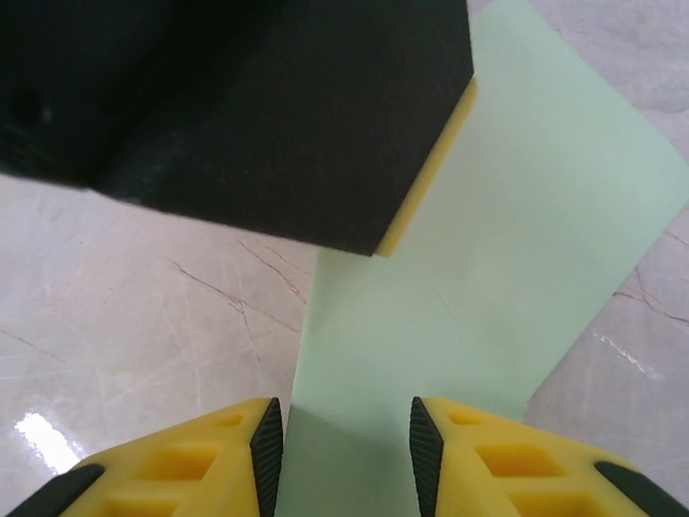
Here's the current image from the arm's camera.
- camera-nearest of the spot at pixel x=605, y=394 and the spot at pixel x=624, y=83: spot at pixel x=605, y=394
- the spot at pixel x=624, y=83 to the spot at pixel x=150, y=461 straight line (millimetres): 196
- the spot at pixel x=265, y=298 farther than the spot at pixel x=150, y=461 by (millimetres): 64
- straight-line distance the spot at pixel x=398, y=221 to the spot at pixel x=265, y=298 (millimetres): 73
